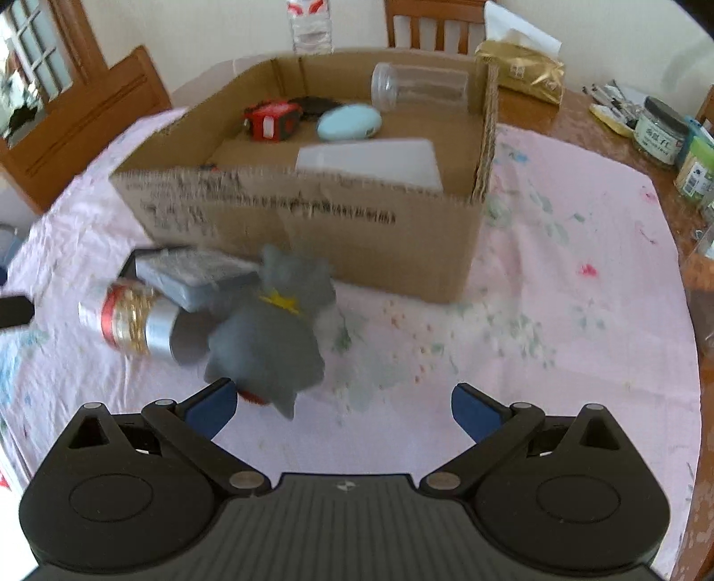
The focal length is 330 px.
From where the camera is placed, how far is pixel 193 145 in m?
0.252

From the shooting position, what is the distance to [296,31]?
365 millimetres

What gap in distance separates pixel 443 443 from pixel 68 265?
368 mm

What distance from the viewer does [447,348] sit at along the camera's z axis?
0.171m

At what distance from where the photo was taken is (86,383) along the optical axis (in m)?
0.185

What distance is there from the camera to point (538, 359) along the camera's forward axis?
0.160 metres

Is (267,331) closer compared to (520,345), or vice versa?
(267,331)

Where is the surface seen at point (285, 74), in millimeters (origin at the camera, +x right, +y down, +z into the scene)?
(-70, -269, 314)

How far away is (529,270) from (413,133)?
16.2 centimetres

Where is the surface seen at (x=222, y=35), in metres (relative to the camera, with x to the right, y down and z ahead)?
(-0.544, -1.197, 1.028)

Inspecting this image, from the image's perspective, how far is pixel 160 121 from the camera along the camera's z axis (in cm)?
40.1

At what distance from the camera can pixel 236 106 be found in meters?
0.283

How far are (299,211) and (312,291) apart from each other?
0.130 feet

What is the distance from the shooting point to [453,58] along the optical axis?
0.243 metres

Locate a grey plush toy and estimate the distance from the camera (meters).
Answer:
[272, 334], 0.140 meters

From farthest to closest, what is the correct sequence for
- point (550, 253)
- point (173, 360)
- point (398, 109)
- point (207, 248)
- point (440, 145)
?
point (398, 109) → point (440, 145) → point (207, 248) → point (550, 253) → point (173, 360)

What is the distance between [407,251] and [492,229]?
3.82 inches

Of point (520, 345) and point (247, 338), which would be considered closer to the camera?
point (247, 338)
